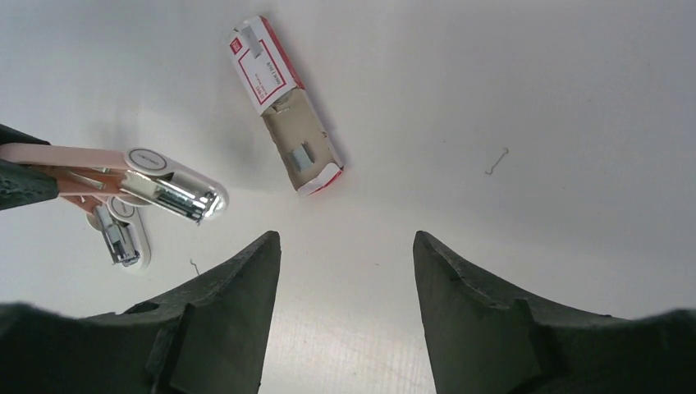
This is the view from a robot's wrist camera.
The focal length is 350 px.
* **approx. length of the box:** 5 in
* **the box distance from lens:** 10 in
